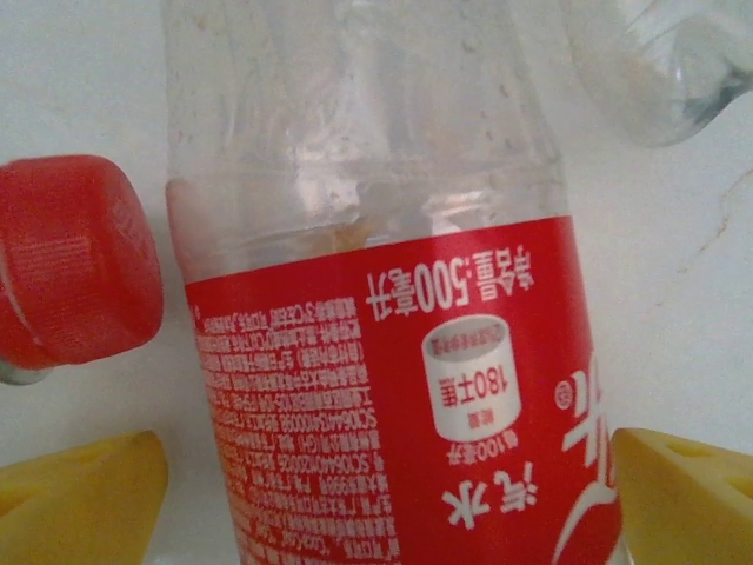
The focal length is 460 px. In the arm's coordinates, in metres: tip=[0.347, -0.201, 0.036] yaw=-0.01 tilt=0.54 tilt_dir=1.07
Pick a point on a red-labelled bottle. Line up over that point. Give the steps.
Red-labelled bottle: at (388, 353)
Spot straight below the gripper: (384, 454)
Offset right in the image ≈ -0.011 m
Offset up in the image ≈ 0.027 m
Image right, in the arm's axes = (cos(yaw), sin(yaw)) = (cos(-0.01), sin(-0.01)) = (1.000, -0.010)
Image up, in the arm's axes = (-sin(yaw), cos(yaw)) = (0.010, 1.000)
Move = offset right · image right + offset up · image up = -0.011 · (1.000, -0.010) + 0.027 · (0.010, 1.000) = (-0.011, 0.027) m
New position = tip + move = (0.347, -0.201) + (-0.011, 0.027) = (0.336, -0.174) m
Distance to move = √((-0.011)² + 0.027²) = 0.029 m
Lined up before the move (within 0.02 m)? 0.029 ≥ 0.02, so no
